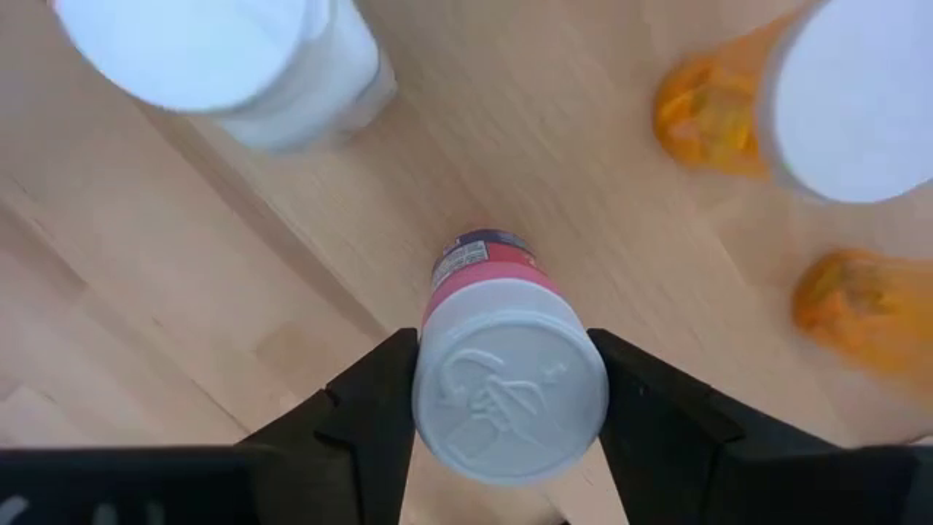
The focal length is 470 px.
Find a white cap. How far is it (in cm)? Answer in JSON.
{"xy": [508, 393], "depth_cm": 8.8}
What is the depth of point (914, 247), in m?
0.185
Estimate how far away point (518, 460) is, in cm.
9.1
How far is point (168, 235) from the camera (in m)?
0.313
